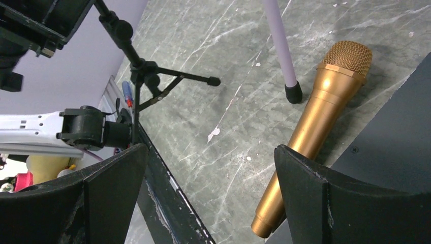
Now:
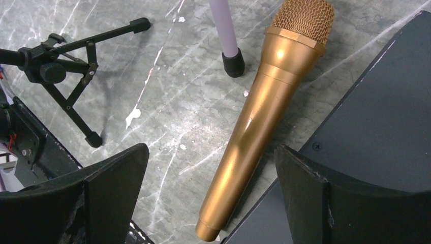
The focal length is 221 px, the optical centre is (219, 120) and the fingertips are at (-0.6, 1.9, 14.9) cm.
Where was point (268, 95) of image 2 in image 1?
[317, 113]
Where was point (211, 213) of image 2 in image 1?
[266, 210]
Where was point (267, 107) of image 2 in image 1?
[315, 121]
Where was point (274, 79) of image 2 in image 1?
[322, 100]
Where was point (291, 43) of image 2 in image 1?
[335, 74]
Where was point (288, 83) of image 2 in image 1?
[334, 103]
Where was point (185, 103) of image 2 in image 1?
[254, 124]
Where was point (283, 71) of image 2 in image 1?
[329, 94]
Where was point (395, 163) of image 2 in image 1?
[423, 162]
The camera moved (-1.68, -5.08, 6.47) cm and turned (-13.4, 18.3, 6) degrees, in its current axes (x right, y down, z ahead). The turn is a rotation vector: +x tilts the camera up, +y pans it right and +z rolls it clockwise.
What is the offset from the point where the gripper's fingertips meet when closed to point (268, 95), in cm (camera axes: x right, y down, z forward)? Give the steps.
In image 1: (317, 113)
Lens distortion: small
Without the rotation = (317, 113) rotated by (13.4, -18.3, -6) degrees = (239, 56)
Disparity in y = 56 - 95 = -39 px
Pixels from centre = 56 - 120 = -64 px
Depth = (focal length * move down - pixels from centre * move ahead) / disparity = (221 * (-5.08) - (-64) * 6.47) / (-39) = (-1122.68 - (-414.08)) / (-39) = -708.6 / (-39) = 18.2 cm
Right of the camera = (x - centre x) * depth / focal length = (268 - 219) * 18.2 / 221 = 4.0 cm
Down from the camera = (y - centre y) * depth / focal length = (95 - 120) * 18.2 / 221 = -2.1 cm
Offset = (right, down, depth) - fingertips = (4.0, -2.1, 18.2) - (-0.6, 1.9, 14.9) = (4.6, -4.0, 3.3) cm
Between the fingers? no
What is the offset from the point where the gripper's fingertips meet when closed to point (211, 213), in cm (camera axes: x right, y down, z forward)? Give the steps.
In image 1: (266, 210)
Lens distortion: small
Without the rotation = (266, 210) rotated by (13.4, -18.3, -6) degrees = (200, 151)
Disparity in y = 151 - 213 = -62 px
Pixels from centre = 151 - 120 = 31 px
Depth = (focal length * move down - pixels from centre * move ahead) / disparity = (221 * (-5.08) - 31 * 6.47) / (-62) = (-1122.68 - 200.57) / (-62) = -1323.25 / (-62) = 21.3 cm
Right of the camera = (x - centre x) * depth / focal length = (211 - 219) * 21.3 / 221 = -0.8 cm
Down from the camera = (y - centre y) * depth / focal length = (213 - 120) * 21.3 / 221 = 9.0 cm
Offset = (right, down, depth) - fingertips = (-0.8, 9.0, 21.3) - (-0.6, 1.9, 14.9) = (-0.2, 7.1, 6.4) cm
Between the fingers? no
